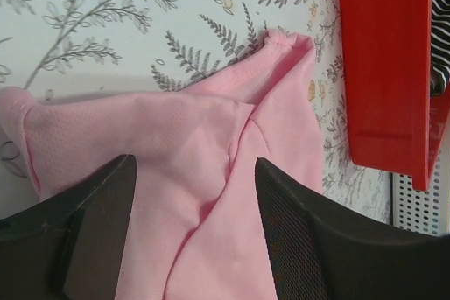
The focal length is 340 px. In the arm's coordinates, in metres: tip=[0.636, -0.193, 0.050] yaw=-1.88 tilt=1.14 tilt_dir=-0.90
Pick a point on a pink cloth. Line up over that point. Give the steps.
Pink cloth: pixel (195, 272)
Spot straight below the gripper: (160, 160)
Offset right in the picture ≈ 0.029 m
Offset up in the picture ≈ -0.064 m
Picture right, in the arm's axes = (cos(yaw), sin(yaw)) = (cos(-1.88), sin(-1.88)) = (-0.304, -0.953)
Picture up, in the arm's axes = (-sin(yaw), cos(yaw)) = (0.953, -0.304)
Move = offset right × picture right + offset up × picture up = 0.029 × (-0.304, -0.953) + (-0.064) × (0.953, -0.304) = (-0.070, -0.008) m
Goal = tip + move = (0.636, -0.193) + (-0.070, -0.008) = (0.566, -0.201) m
Distance to move = √((-0.070)² + (-0.008)²) = 0.070 m
Already lined up (within 0.02 m)? 0.070 ≥ 0.02, so no
